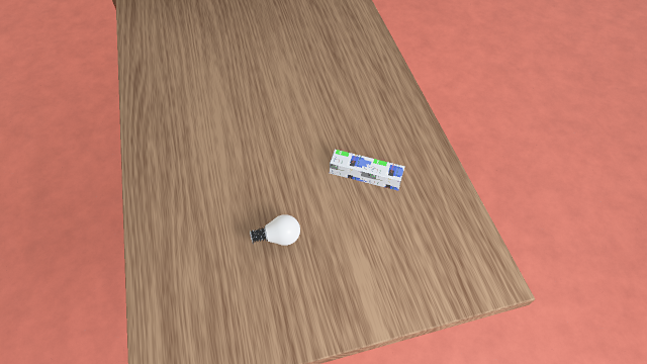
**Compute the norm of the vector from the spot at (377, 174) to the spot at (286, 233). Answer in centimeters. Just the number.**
19.8

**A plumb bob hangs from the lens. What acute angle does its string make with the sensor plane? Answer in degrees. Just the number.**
56

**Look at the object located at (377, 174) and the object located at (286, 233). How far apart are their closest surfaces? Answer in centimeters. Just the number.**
12.7

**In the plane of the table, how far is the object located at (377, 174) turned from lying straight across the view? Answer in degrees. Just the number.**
17

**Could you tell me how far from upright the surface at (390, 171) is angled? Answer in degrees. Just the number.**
90

